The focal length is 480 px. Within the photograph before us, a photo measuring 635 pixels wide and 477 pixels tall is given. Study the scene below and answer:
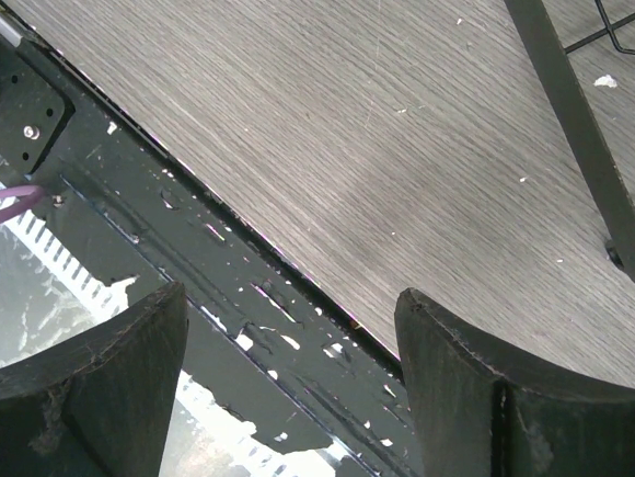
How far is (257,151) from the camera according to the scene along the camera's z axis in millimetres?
307

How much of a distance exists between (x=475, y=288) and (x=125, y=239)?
0.790 feet

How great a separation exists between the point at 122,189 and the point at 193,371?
0.140 m

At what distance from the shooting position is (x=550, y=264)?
0.269 metres

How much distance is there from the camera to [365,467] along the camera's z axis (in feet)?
1.017

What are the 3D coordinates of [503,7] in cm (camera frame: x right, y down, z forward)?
(10.1, -12.6, 26.0)

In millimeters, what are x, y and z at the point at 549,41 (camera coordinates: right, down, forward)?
(96, -82, 200)

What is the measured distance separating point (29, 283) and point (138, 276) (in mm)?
105

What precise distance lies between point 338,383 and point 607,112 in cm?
22.0

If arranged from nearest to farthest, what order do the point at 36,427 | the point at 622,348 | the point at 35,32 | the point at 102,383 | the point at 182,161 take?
the point at 36,427 → the point at 102,383 → the point at 622,348 → the point at 182,161 → the point at 35,32

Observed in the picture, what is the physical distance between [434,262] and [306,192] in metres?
0.090

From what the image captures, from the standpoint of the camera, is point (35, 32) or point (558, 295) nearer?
point (558, 295)

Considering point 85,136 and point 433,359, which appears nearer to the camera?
point 433,359

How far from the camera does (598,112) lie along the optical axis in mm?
254

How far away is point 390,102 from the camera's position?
0.924 feet

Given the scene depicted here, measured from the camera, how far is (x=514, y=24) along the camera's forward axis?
0.260m

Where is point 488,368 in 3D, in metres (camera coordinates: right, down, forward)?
(0.030, 0.023, 0.083)

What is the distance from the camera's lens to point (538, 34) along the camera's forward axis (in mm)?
209

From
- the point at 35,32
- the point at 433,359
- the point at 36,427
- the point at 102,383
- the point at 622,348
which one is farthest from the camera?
the point at 35,32

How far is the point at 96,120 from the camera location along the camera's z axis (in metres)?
0.335

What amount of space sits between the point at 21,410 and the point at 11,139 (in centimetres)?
36.0

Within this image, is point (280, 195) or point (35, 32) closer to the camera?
point (280, 195)

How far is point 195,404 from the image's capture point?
13.31 inches
